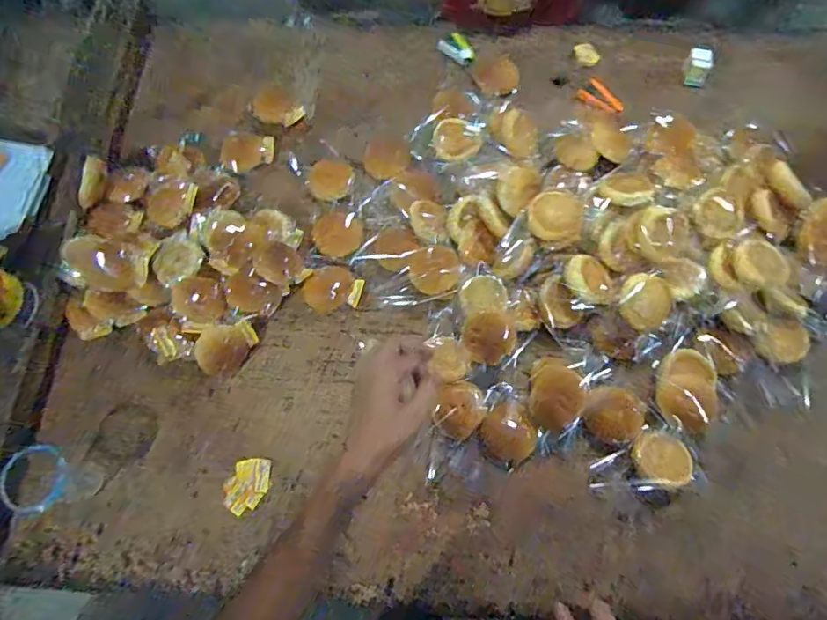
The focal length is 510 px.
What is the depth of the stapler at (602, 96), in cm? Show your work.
Edges: (587, 84), (621, 112)
Real size ≈ 9.8 cm
Size in the image = √((621 − 587)² + (112 − 84)²) = 44 px
Depth = focal length × real size ÷ size in the image = 510 × 9.8 ÷ 44 = 113.6 cm
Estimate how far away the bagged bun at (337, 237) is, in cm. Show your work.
Edges: (311, 234), (363, 234)
Real size ≈ 10.2 cm
Size in the image = 363 − 311 = 52 px
Depth = focal length × real size ÷ size in the image = 510 × 10.2 ÷ 52 = 100.0 cm
